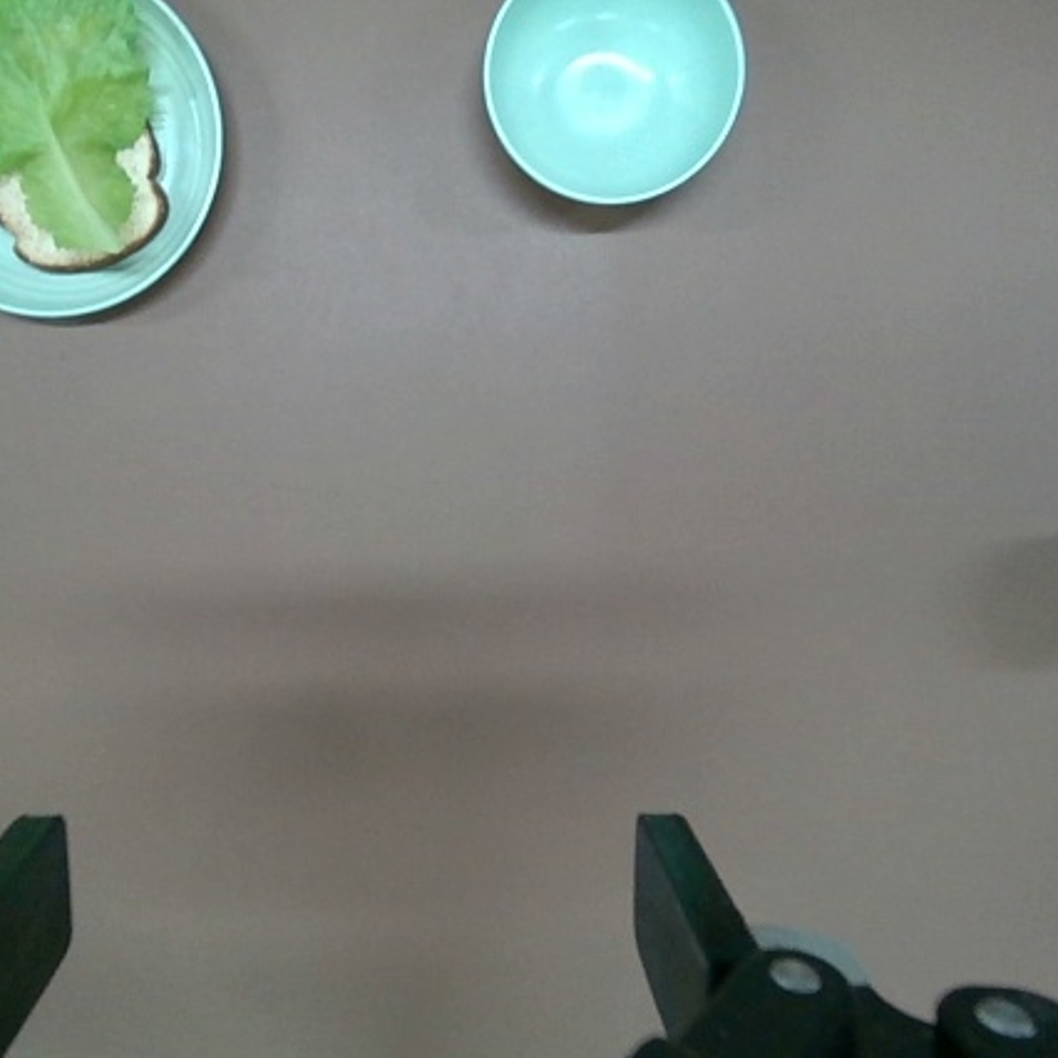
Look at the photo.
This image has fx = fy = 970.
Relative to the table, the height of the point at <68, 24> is 3 cm.
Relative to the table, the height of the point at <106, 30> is 3 cm.
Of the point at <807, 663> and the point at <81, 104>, the point at <807, 663> is lower.
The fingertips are 41 cm off the table.
